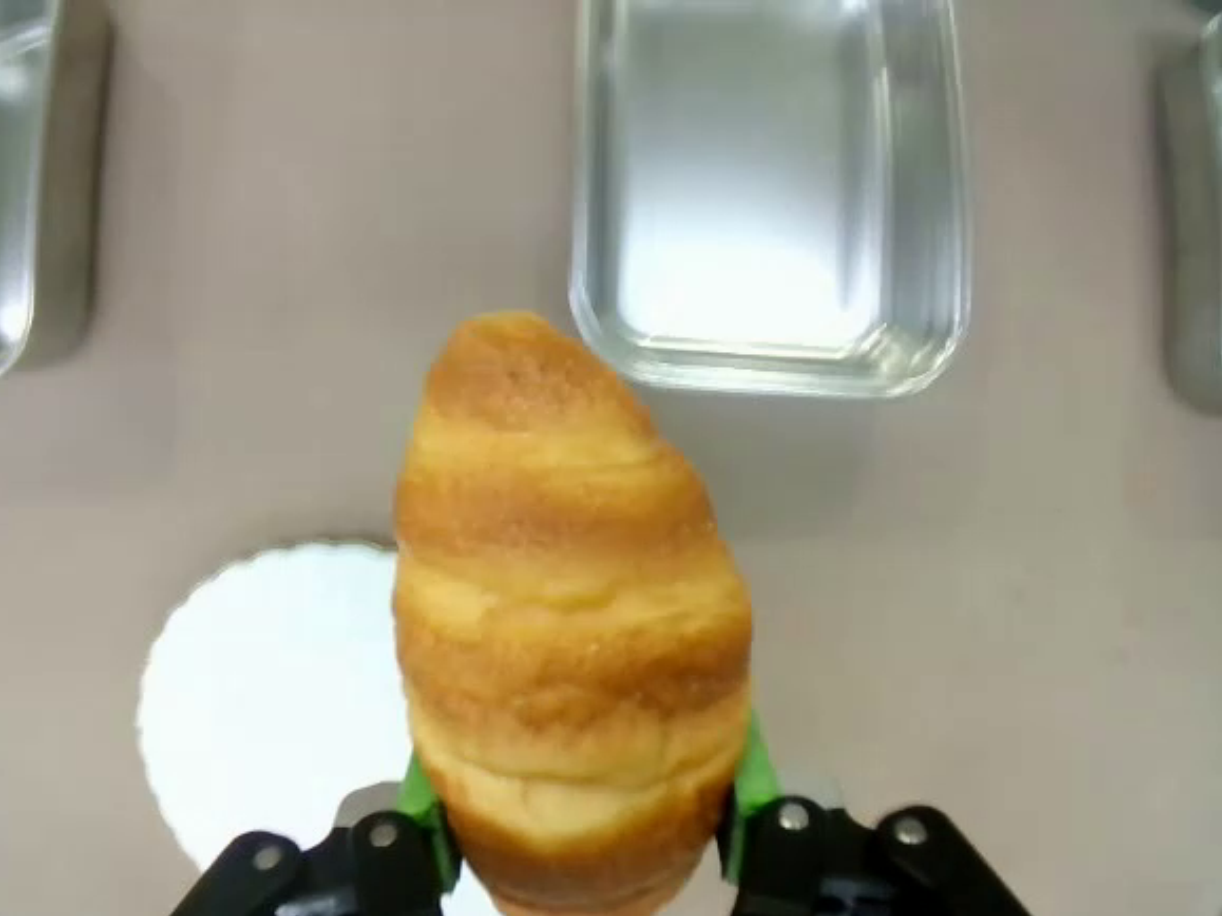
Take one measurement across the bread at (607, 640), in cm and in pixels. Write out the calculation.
True span ≈ 5.1 cm
Edges: (395, 640), (750, 640)
Span in the image = 750 − 395 = 355 px
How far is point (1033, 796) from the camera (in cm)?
31.5
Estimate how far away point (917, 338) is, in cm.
23.7
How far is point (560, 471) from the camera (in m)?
0.098
